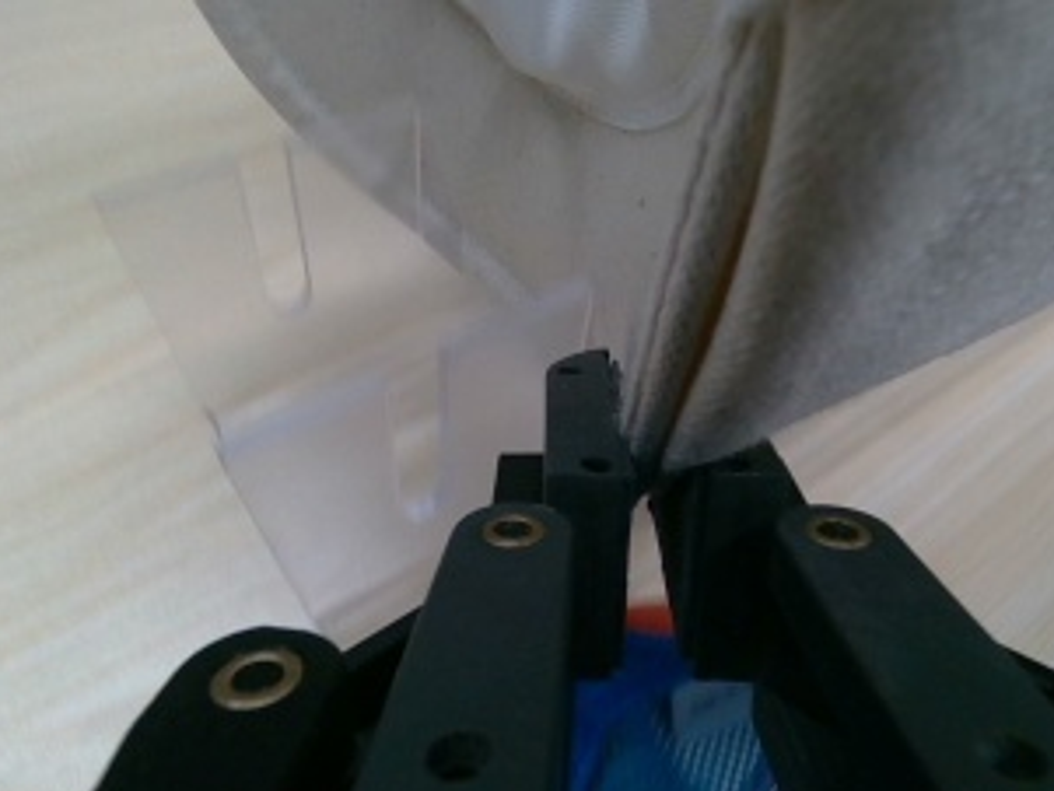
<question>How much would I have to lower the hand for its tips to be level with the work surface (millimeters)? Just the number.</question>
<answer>74</answer>
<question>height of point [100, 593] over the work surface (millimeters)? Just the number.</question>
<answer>0</answer>
